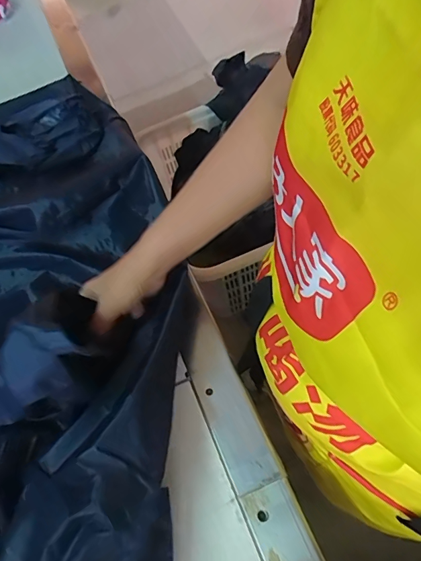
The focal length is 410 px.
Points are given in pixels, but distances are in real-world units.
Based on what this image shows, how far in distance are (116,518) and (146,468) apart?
4.4 cm

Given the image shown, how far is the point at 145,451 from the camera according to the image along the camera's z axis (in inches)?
13.58

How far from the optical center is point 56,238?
1.831 feet

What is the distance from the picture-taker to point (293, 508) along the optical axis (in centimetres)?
38.4

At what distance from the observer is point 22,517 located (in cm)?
33.6

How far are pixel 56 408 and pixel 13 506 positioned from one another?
0.291 feet

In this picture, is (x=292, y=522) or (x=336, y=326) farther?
(x=292, y=522)

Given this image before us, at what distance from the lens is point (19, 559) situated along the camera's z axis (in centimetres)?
32.0

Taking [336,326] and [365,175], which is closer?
[365,175]

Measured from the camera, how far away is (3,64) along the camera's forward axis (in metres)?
0.967

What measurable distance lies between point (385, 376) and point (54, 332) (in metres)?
0.229

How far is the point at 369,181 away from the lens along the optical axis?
190mm

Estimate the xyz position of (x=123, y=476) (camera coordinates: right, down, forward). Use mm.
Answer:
(-71, 161, 331)

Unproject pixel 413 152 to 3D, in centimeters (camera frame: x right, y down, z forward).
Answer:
(8.0, -5.0, 16.5)

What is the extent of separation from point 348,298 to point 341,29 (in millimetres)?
142

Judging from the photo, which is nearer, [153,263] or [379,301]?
[379,301]

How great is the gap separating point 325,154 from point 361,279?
67 mm

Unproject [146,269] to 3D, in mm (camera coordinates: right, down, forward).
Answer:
(-64, -10, 413)

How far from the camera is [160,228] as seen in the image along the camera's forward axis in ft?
1.358

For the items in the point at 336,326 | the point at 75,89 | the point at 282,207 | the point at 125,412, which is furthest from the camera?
the point at 75,89

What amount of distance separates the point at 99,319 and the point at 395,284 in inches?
11.70

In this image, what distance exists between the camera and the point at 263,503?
0.386m

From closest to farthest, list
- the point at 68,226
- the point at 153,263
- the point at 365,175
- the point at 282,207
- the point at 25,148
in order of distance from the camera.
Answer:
1. the point at 365,175
2. the point at 282,207
3. the point at 153,263
4. the point at 68,226
5. the point at 25,148
